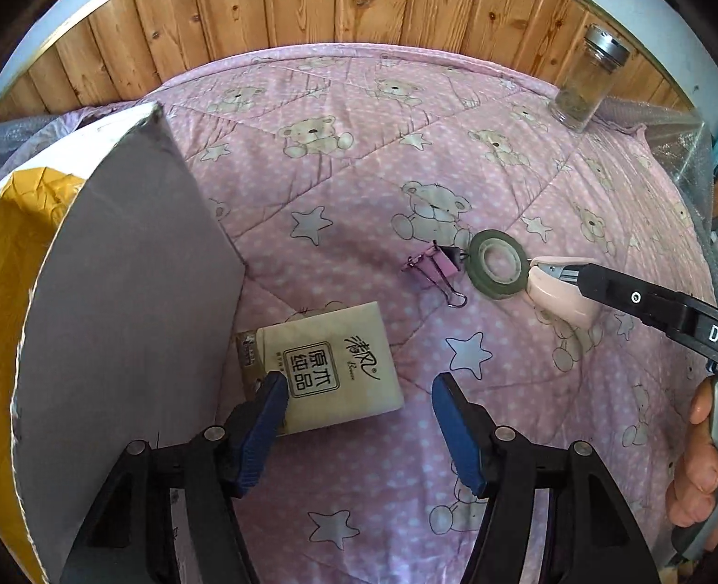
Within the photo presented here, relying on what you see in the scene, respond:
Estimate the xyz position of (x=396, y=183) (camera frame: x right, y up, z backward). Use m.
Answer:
(0.028, 0.081, -0.201)

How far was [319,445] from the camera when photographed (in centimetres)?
13.3

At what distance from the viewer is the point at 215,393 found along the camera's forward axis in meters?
0.132

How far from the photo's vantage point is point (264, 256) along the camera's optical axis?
17.3cm

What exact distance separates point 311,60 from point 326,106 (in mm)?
140

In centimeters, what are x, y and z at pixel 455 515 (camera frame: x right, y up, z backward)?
(5.5, -12.6, -11.8)

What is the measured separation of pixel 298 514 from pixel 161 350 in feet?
0.366

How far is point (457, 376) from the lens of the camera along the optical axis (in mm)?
150

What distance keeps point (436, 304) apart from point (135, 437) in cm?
16.4

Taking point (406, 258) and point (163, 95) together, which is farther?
point (163, 95)

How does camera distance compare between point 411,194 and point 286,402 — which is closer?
point 286,402

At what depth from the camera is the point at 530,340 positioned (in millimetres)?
160

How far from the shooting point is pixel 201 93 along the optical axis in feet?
0.843

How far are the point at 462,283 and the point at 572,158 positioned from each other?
0.261 meters

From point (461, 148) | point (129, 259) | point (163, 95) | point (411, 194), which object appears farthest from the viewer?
point (163, 95)

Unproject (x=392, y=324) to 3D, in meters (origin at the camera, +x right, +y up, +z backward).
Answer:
(0.019, -0.018, -0.161)

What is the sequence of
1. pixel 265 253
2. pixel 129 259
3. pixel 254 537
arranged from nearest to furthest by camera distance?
pixel 129 259 → pixel 254 537 → pixel 265 253

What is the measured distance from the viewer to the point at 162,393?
8.2 centimetres

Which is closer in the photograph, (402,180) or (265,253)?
(265,253)

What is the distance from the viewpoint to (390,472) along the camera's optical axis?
0.129 m

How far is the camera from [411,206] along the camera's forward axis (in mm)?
194

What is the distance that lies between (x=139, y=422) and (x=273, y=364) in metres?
0.068

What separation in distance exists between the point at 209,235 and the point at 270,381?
6.7cm
